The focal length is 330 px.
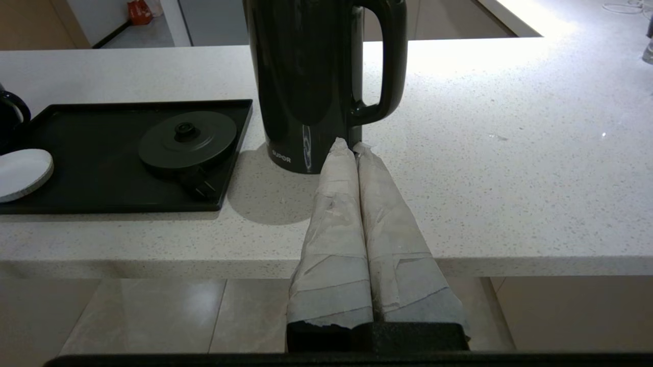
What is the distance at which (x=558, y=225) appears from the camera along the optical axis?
1.186 feet

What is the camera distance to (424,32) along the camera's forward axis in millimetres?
1863

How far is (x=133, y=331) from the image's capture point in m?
1.157

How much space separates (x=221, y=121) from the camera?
489 mm

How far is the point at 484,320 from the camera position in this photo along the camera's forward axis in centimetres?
107.0

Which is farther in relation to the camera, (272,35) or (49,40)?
(49,40)

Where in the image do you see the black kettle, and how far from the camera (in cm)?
(305, 81), 34.4 cm

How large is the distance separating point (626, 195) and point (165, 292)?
1.356 metres

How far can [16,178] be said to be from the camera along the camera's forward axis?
1.381 ft

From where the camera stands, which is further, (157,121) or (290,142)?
(157,121)

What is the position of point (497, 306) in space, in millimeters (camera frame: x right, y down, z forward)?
(572, 399, 1107)

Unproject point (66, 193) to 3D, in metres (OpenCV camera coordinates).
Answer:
(-0.337, 0.007, 0.420)

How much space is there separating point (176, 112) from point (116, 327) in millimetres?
1010

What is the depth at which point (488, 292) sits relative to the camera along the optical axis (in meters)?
1.142

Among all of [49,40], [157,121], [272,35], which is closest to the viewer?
[272,35]

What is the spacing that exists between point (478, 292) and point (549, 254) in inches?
35.70

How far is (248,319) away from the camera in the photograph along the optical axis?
1.173 meters

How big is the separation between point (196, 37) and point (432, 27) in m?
1.278
